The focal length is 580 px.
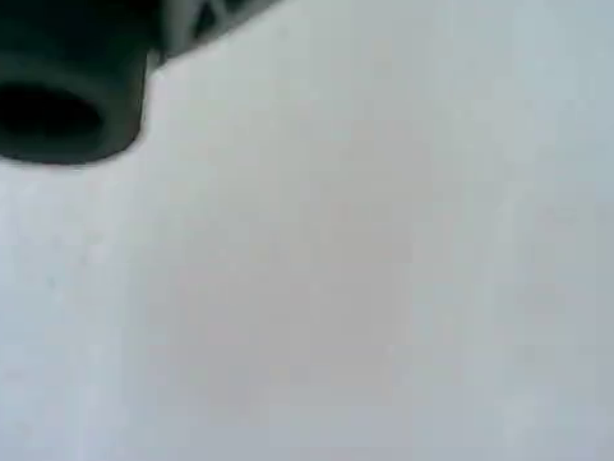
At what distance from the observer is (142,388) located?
25.8 centimetres

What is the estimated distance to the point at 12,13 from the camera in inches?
2.69

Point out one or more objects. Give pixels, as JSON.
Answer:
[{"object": "sleeve", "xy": [41, 101]}]

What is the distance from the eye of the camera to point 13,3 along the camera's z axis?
68 mm

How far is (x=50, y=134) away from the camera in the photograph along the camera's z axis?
8.6 cm
